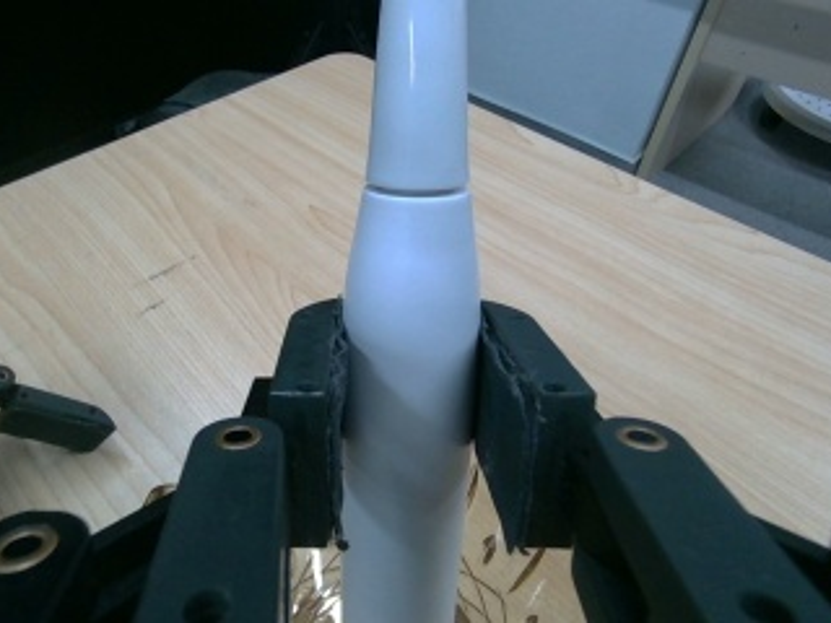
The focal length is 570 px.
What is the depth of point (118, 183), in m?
0.376
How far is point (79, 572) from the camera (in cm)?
5.5
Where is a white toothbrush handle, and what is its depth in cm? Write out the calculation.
Pixel: (409, 351)
Edge pixels: (343, 310), (478, 312)
Size in the image = √((478 - 343)² + (312 - 310)²) = 135 px
Physical size ≈ 2.2 cm
Depth = focal length × physical size / size in the image = 570 × 2.2 / 135 = 9.3 cm
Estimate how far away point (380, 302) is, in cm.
8.8
